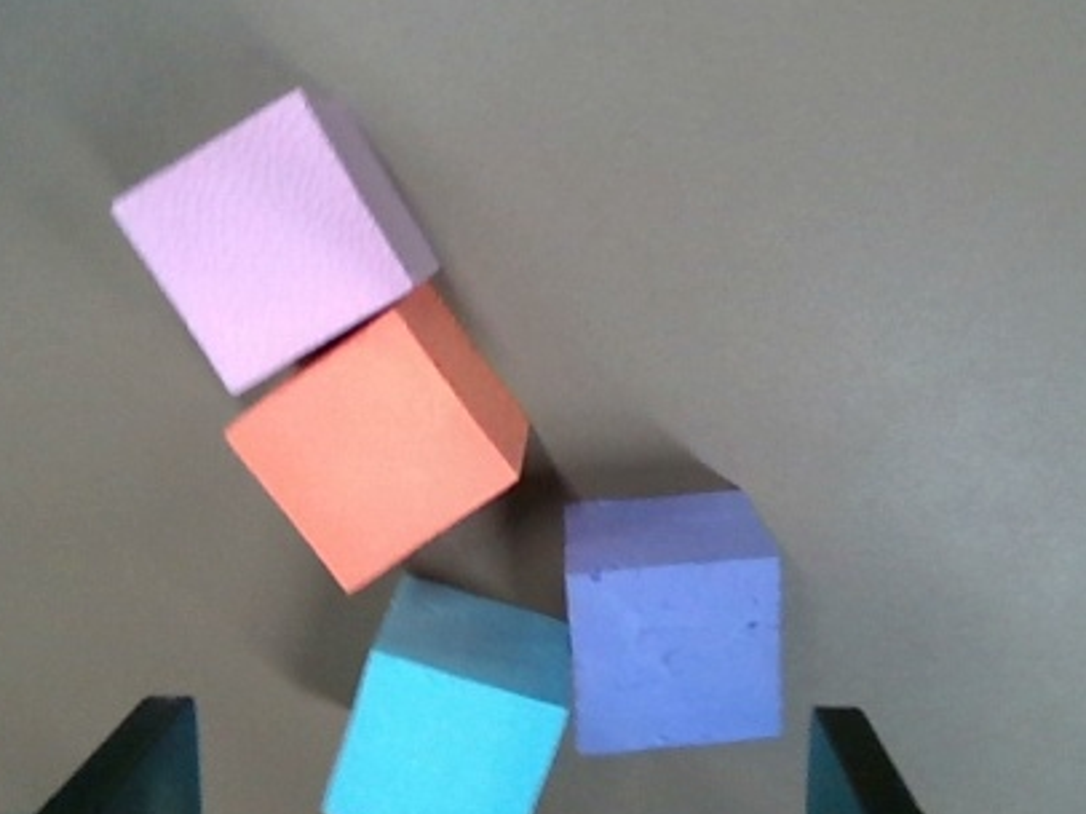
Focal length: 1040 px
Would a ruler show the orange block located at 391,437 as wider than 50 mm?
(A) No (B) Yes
(B)

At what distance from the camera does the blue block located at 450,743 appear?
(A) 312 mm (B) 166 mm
(A)

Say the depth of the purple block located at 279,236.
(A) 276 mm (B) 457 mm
(A)

